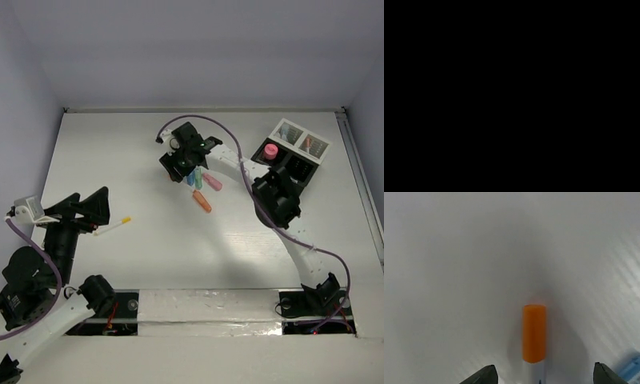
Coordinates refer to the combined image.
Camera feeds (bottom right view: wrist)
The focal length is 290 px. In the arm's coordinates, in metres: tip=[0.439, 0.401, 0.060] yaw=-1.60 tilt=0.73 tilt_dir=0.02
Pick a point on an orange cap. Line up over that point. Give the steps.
Orange cap: at (534, 334)
Where the gripper would land: (546, 365)
Offset right in the picture ~ -0.006 m
Offset up in the picture ~ 0.018 m
Picture right, in the arm's axes = (cos(yaw), sin(yaw)) = (cos(-1.60), sin(-1.60)) = (-0.029, -1.000)
Picture up, in the arm's axes = (-sin(yaw), cos(yaw)) = (1.000, -0.029)
Move = offset right * picture right + offset up * picture up = -0.006 * (-0.029, -1.000) + 0.018 * (1.000, -0.029) = (0.018, 0.005) m
New position = tip + move = (0.439, 0.401) + (0.018, 0.005) = (0.457, 0.406) m
Length of the move = sqrt(0.018**2 + 0.005**2) = 0.019 m
Lined up to begin with (within 0.02 m)? 0.019 < 0.02, so yes
